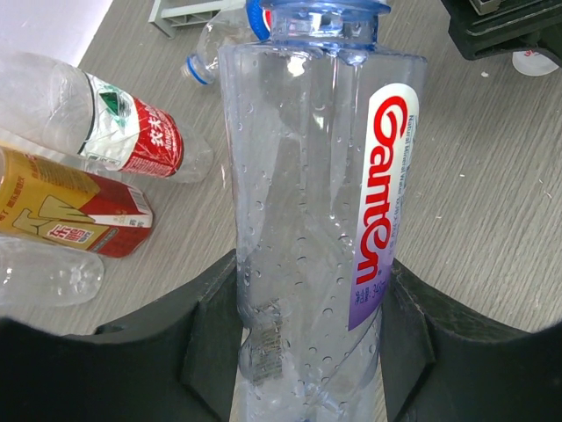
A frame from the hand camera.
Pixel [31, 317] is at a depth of 462 mm.
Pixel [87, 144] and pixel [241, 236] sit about 216 mm from each other.
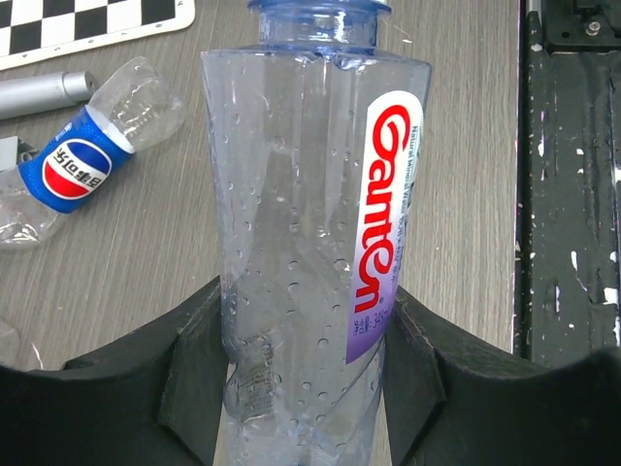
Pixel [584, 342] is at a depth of 294 mm.
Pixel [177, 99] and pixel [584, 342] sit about 367 mm from each other.
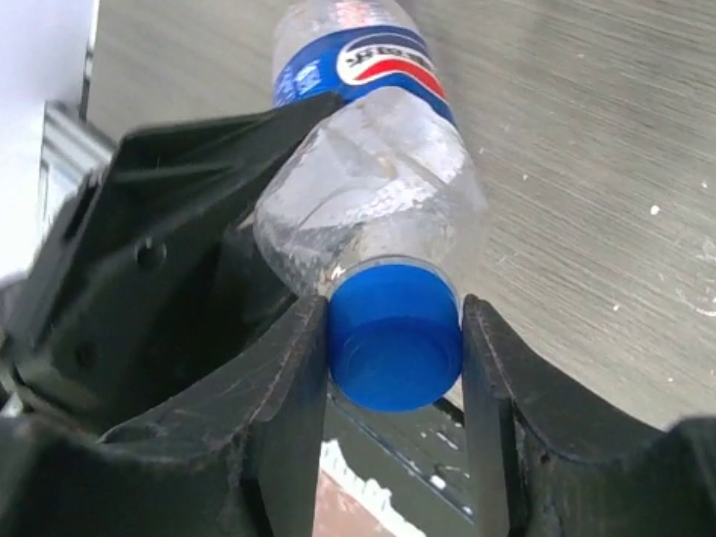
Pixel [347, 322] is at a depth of 136 mm.
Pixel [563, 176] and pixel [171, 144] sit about 235 mm from each other.
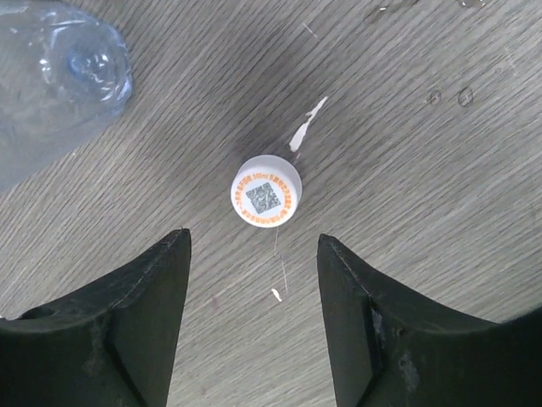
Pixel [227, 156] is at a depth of 180 mm.
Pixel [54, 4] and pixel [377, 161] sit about 148 mm from each other.
